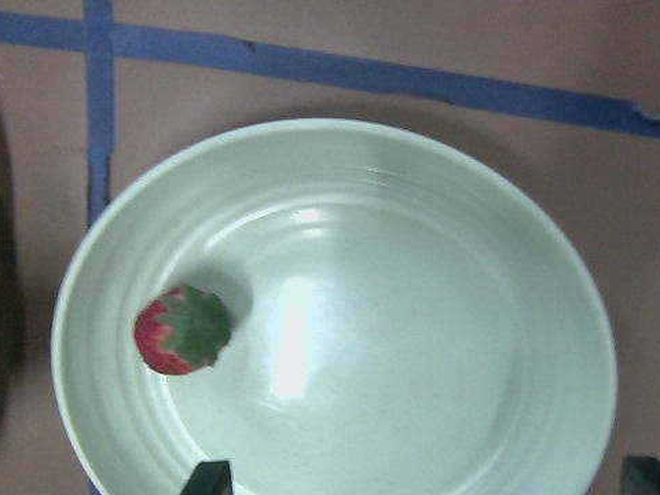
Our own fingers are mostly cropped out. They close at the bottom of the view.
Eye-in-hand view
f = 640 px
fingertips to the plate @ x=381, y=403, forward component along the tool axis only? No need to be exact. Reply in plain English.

In the gripper's forward direction, the gap from the tips to the plate @ x=381, y=403 measures 9 centimeters.

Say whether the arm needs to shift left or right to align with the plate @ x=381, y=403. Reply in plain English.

In the photo, the plate @ x=381, y=403 is found to the left of the gripper.

